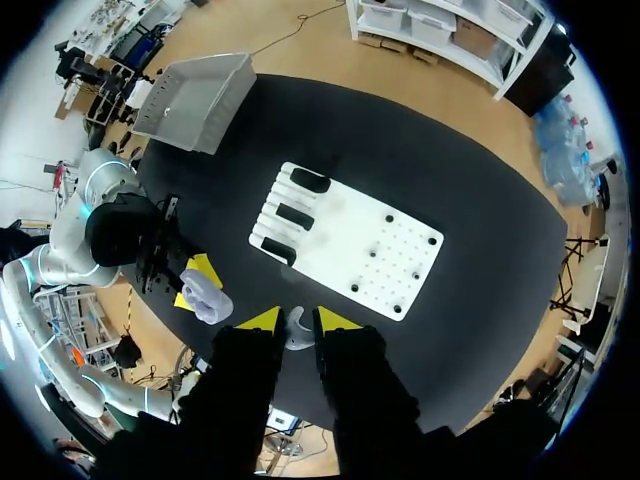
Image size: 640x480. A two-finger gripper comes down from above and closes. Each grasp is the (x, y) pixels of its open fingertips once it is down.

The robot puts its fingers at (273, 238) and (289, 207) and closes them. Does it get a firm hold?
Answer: No

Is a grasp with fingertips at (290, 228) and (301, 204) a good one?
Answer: Yes

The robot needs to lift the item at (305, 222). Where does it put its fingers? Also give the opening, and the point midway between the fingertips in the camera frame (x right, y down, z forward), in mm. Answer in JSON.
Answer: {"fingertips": [[293, 229], [305, 206]], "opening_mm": 42, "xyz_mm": [-12, -25, 340]}

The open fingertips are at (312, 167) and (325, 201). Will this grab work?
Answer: Yes

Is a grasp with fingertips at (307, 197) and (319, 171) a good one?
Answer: Yes

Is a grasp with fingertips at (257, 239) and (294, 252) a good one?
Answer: No

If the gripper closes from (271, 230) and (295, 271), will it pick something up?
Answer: Yes

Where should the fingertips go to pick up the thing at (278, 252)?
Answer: [[278, 262], [288, 238]]

